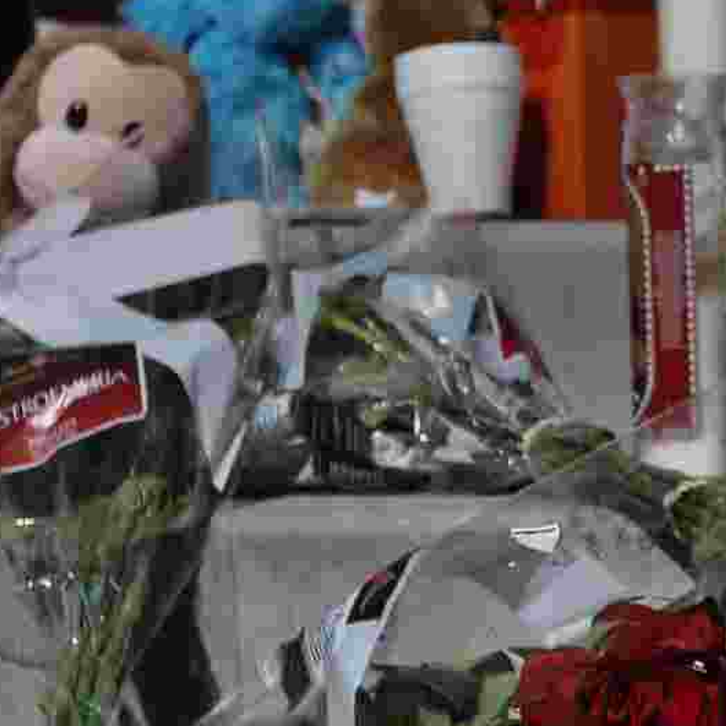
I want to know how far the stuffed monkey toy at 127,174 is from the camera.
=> 2.07 m
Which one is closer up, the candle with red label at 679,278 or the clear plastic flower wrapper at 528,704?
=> the clear plastic flower wrapper
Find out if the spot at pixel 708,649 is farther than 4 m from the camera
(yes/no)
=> no
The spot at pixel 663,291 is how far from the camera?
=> 1.89 m
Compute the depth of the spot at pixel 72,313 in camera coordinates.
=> 1.91 m
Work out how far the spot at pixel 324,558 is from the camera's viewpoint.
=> 1.89 m
